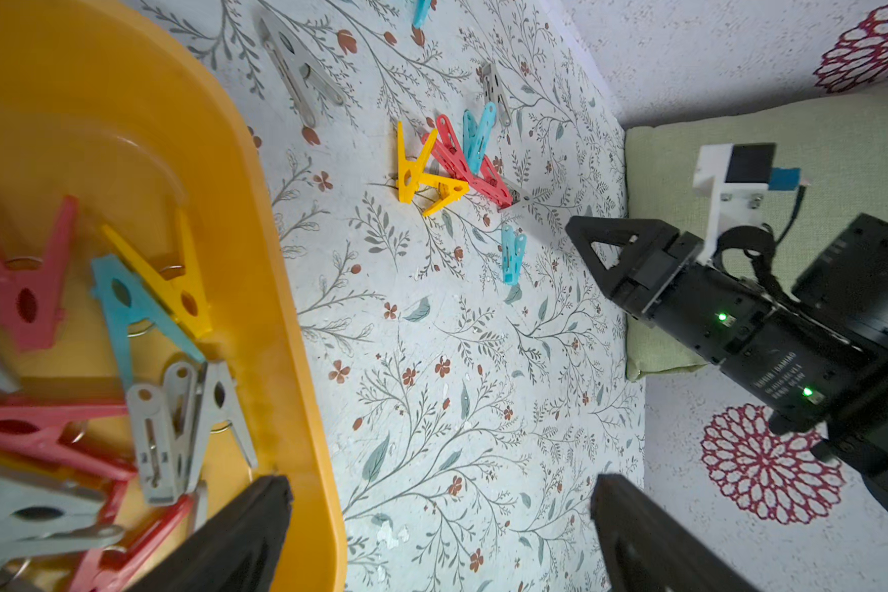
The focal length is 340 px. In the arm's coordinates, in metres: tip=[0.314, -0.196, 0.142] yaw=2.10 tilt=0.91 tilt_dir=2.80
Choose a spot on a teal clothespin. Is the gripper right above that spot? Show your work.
Teal clothespin: pixel (121, 294)
Spot straight below the gripper: (330, 434)
Offset right in the picture ≈ -0.068 m
Offset up in the picture ≈ 0.057 m
Picture right, in the arm's axes = (cos(yaw), sin(yaw)) = (cos(2.10), sin(2.10)) = (-0.505, 0.863)
Picture up, in the arm's axes = (-sin(yaw), cos(yaw)) = (-0.863, -0.505)
Move = offset right × picture right + offset up × picture up = -0.068 × (-0.505, 0.863) + 0.057 × (-0.863, -0.505) = (-0.015, -0.087) m
Goal = tip + move = (0.314, -0.196) + (-0.015, -0.087) = (0.299, -0.283) m
Length of the move = √((-0.015)² + (-0.087)²) = 0.088 m
Lined up (within 0.02 m)? 0.088 ≥ 0.02, so no
